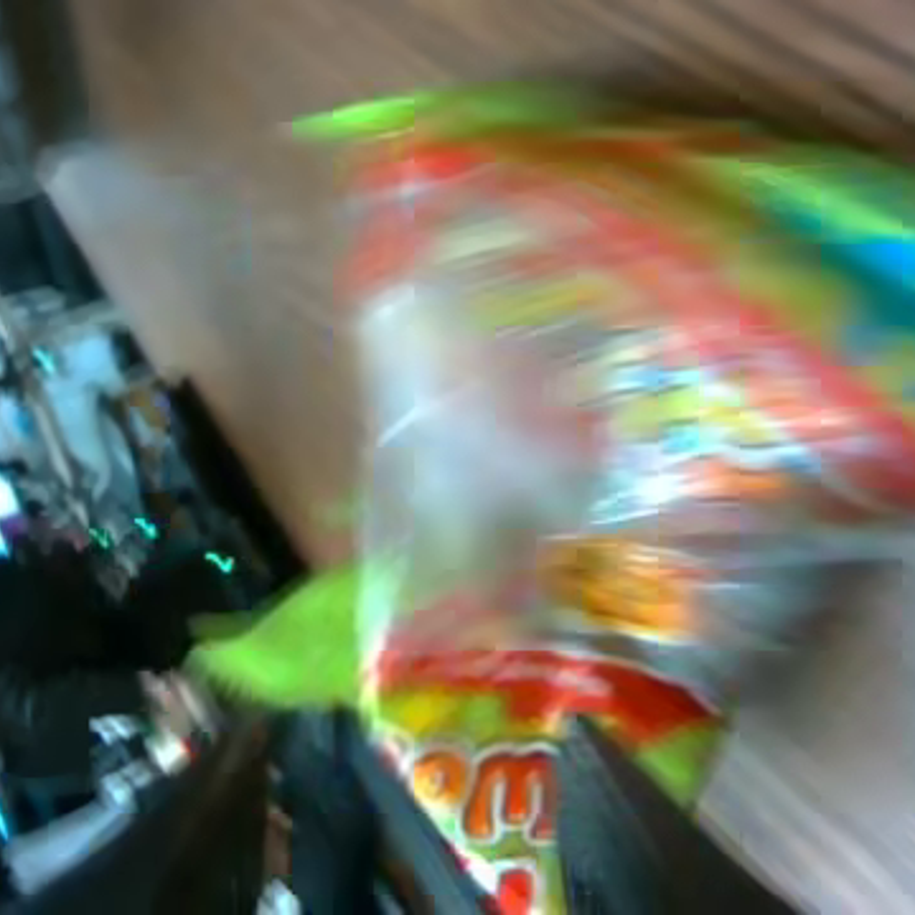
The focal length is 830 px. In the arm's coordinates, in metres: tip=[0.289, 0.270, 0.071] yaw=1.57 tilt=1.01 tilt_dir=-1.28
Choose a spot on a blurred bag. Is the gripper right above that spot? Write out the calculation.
Blurred bag: at (695, 433)
Going straight down, the gripper lands at: (679, 597)
Error right in the picture ≈ -0.005 m
Error up in the picture ≈ 0.025 m
Picture right, in the arm's axes = (cos(yaw), sin(yaw)) = (cos(1.57), sin(1.57)) = (0.001, 1.000)
Picture up, in the arm's axes = (-sin(yaw), cos(yaw)) = (-1.000, 0.001)
Move = error right × picture right + error up × picture up = -0.005 × (0.001, 1.000) + 0.025 × (-1.000, 0.001) = (-0.025, -0.005) m
Target = tip + move = (0.289, 0.270) + (-0.025, -0.005) = (0.264, 0.265) m
Distance to move = √((-0.025)² + (-0.005)²) = 0.025 m
Lined up (within 0.02 m)? 0.025 ≥ 0.02, so no
